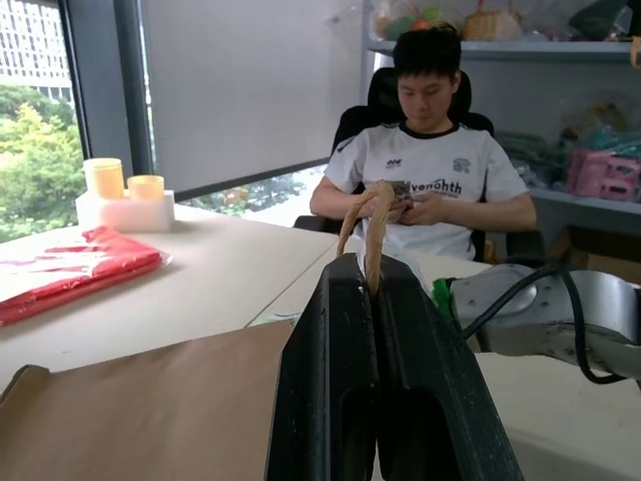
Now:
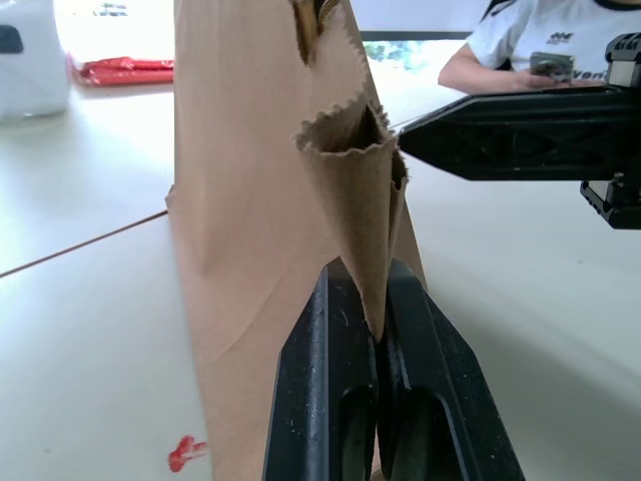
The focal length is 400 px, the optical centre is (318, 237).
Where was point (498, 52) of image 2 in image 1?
[351, 179]
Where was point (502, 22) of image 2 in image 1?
[347, 156]
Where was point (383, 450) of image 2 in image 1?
on the gripper
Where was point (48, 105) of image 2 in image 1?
out of view
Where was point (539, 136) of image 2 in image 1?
hidden
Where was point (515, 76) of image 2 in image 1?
[370, 196]
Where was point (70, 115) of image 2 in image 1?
out of view
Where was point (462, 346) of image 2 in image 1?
on the gripper
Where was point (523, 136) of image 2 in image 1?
hidden
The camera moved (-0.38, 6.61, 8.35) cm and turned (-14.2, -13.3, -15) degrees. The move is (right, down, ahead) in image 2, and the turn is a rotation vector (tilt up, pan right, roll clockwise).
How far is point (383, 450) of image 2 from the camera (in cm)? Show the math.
In image 1: it moves with the camera, so can't triangulate
Estimated depth: about 6.5 cm
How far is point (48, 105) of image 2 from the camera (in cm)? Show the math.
In image 1: out of view, so can't triangulate
Estimated depth: about 35.5 cm
